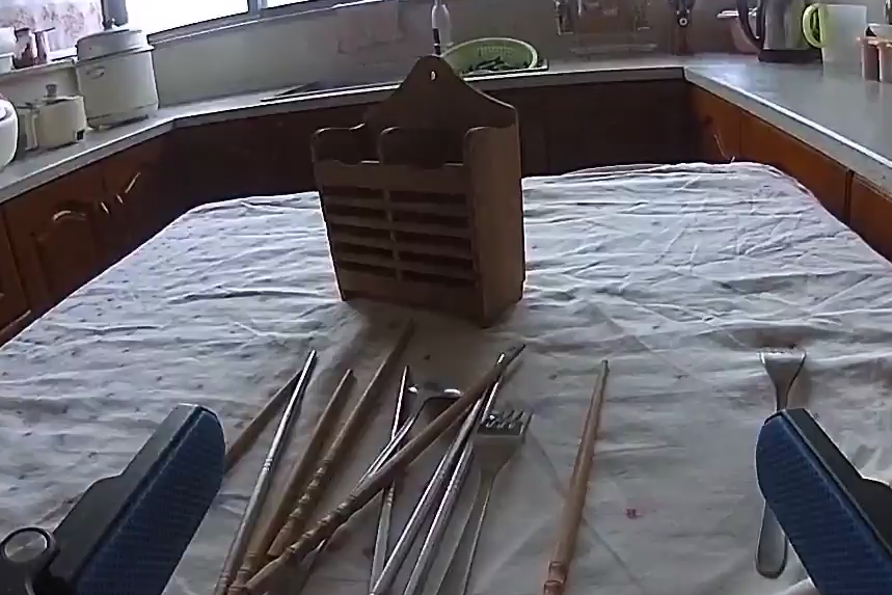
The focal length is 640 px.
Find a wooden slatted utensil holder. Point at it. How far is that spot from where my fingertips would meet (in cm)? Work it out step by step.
Where the fingertips would meet: pixel (491, 401), depth: about 12.9 cm
Wooden slatted utensil holder: pixel (423, 214), depth: about 44.6 cm
Forward = object depth - fingertip depth = 44.6 - 12.9 = 31.7 cm
Right of the fingertips: about -4.5 cm
Down from the fingertips: about -4.4 cm
Total distance = sqrt(forward^2 + right^2 + down^2) = sqrt(31.7^2 + (-4.5)^2 + (-4.4)^2) = 32.3 cm
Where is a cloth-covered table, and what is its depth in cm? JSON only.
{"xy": [681, 261], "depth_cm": 51.4}
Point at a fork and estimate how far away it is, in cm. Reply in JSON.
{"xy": [475, 518], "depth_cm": 26.6}
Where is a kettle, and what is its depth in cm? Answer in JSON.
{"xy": [774, 17], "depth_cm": 149.7}
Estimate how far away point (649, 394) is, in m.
0.346
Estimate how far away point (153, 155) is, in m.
1.593
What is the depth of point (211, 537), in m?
0.258
